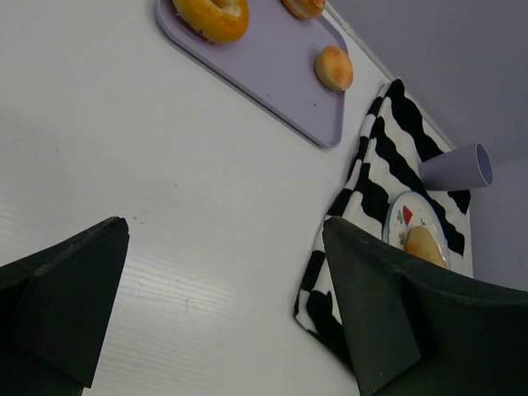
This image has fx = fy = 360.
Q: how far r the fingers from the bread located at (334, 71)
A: roughly 0.411m
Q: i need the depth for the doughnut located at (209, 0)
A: It's roughly 0.357m from the lens.
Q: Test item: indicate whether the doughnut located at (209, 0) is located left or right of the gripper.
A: Left, judging by the image.
